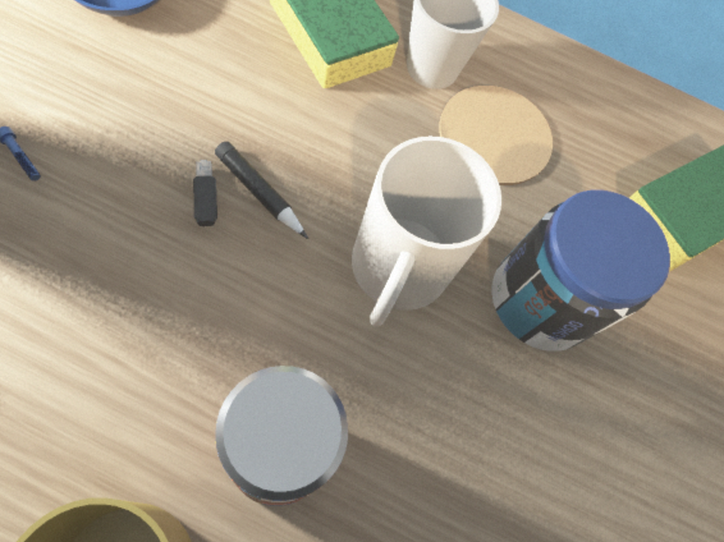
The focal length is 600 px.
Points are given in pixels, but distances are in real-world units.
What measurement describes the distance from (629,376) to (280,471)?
1.008 feet

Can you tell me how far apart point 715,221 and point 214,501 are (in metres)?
0.44

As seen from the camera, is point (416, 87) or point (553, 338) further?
point (416, 87)

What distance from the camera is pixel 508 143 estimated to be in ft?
1.75

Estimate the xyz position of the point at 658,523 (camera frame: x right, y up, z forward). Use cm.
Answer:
(21.1, -18.0, 42.7)

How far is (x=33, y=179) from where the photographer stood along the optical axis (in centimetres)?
45.2

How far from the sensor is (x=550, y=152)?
0.54 m

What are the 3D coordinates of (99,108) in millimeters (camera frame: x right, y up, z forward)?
(-215, 133, 490)

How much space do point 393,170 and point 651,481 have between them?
0.29m

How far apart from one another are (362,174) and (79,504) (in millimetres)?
318

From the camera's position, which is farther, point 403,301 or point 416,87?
point 416,87

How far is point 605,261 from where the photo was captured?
378 millimetres

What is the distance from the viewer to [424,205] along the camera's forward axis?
0.46m

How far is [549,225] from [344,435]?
0.637 ft

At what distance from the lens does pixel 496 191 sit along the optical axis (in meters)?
0.38

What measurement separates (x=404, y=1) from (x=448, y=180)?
257 mm

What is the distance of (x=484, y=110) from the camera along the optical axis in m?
0.54

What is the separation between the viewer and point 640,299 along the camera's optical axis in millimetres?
372

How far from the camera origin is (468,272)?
48.2 centimetres

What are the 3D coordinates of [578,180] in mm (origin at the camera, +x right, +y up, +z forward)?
(193, 80, 534)
